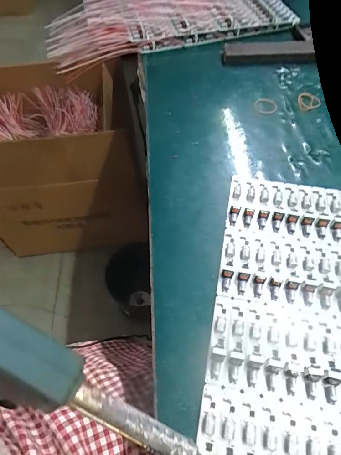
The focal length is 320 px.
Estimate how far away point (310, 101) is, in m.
0.444
